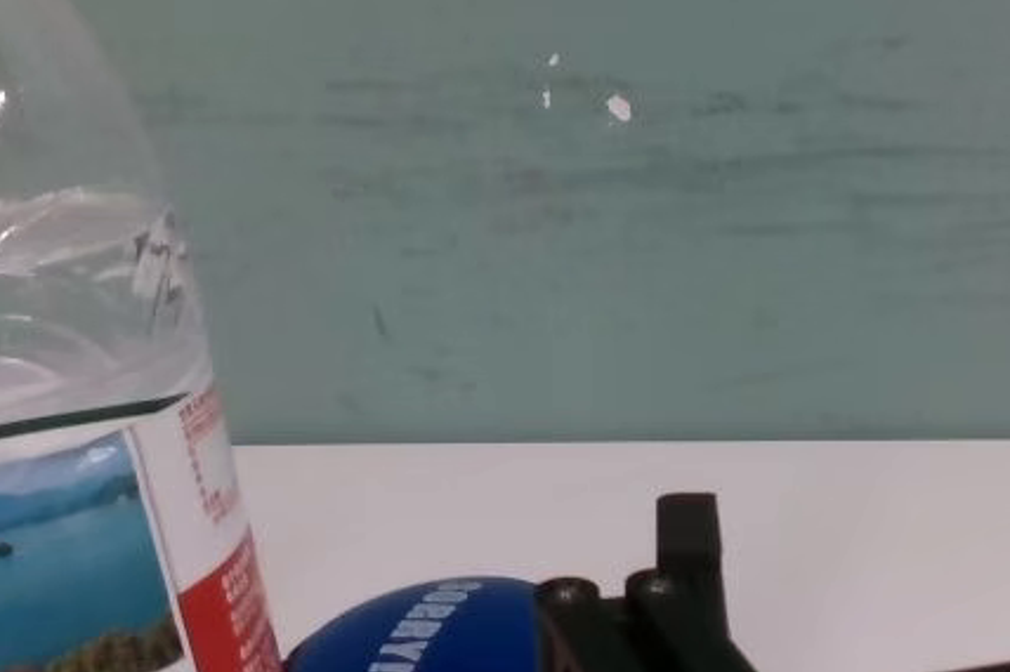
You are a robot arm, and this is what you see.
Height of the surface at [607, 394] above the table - 16 millimeters
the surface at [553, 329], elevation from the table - 43 millimeters
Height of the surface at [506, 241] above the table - 79 millimeters
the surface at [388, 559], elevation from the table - 0 millimeters
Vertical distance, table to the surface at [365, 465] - 0 millimeters
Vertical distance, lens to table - 198 millimeters
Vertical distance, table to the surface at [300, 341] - 47 millimeters
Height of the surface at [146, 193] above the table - 161 millimeters
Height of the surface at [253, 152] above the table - 124 millimeters
